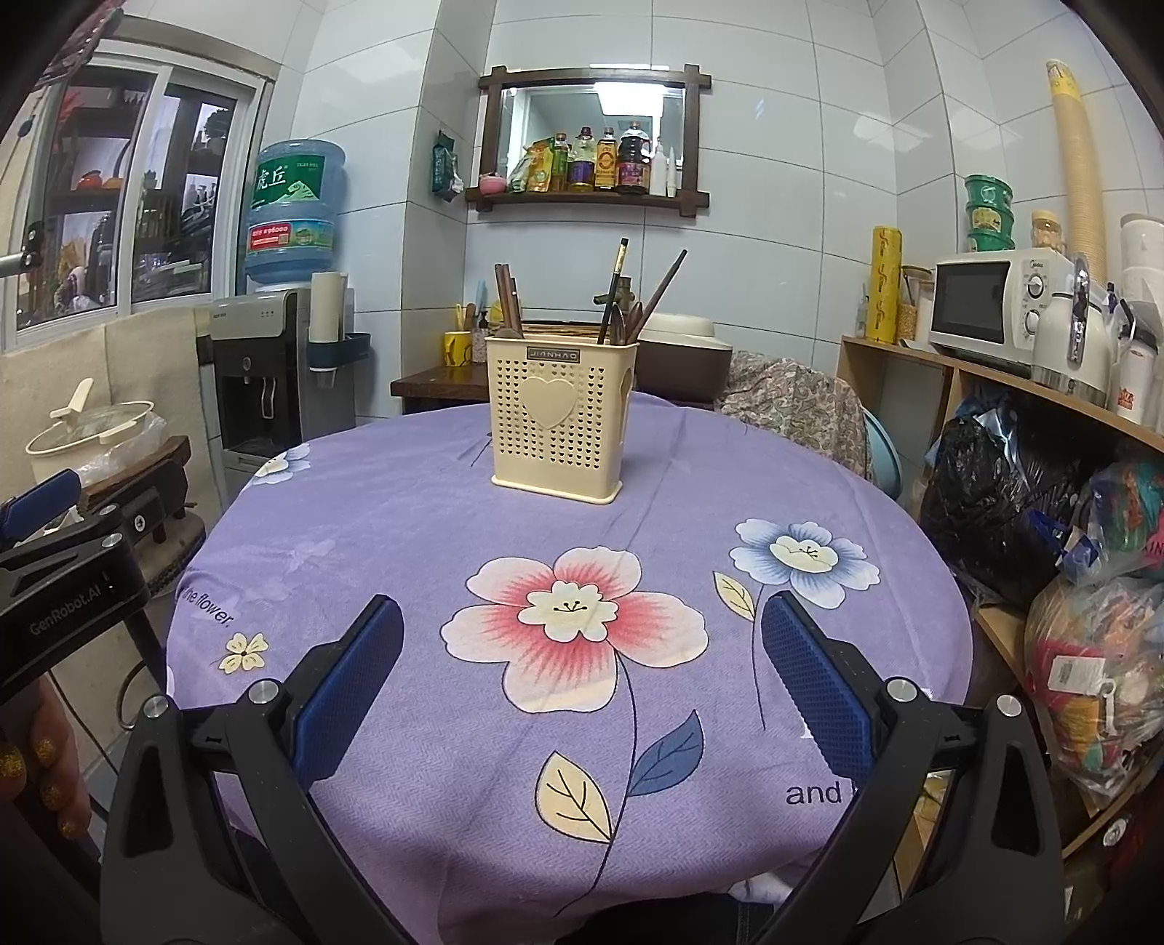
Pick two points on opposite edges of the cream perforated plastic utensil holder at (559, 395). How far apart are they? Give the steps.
True size ≈ 13.5 cm
Edges: (491, 410), (624, 425)
Apparent size = √((624 - 491)² + (425 - 410)²) = 134 px
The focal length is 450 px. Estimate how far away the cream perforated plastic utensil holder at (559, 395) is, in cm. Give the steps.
Depth = focal length · true size / apparent size = 450 · 13.5 / 134 = 45.3 cm
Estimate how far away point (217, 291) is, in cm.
88.1
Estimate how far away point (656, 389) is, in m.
0.972
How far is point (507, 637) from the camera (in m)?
0.257
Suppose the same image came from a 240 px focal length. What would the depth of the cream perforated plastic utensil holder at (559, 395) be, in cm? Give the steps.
Depth = focal length · true size / apparent size = 240 · 13.5 / 134 = 24.2 cm
